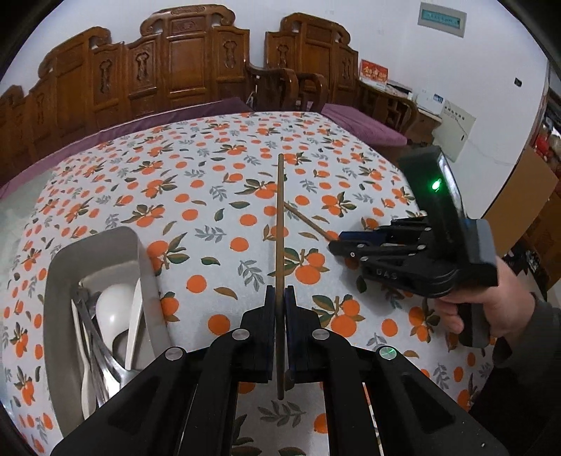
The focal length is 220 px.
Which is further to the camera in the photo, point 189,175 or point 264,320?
point 189,175

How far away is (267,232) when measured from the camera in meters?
0.262

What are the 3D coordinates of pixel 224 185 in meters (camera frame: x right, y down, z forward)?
(-0.085, -0.082, 0.314)

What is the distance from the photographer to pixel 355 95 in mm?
1249

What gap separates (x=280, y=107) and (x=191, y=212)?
0.646 meters

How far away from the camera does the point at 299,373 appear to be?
2.46 inches

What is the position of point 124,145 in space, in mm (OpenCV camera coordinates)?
(-377, -227, 388)

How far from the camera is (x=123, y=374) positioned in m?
0.119

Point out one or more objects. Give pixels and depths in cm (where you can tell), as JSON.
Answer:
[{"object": "grey tray", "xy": [61, 266]}, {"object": "brown chopstick", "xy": [280, 224], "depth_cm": 16.5}]

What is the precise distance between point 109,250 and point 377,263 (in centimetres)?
26.4

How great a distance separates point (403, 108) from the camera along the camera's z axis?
968 millimetres

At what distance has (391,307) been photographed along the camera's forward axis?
8.39 inches

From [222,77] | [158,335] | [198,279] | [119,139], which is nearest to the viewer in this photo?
[158,335]

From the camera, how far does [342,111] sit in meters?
1.080

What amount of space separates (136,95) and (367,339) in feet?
4.336

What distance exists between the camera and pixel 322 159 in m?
0.409

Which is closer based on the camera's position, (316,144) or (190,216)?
(190,216)

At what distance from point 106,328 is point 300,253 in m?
0.223
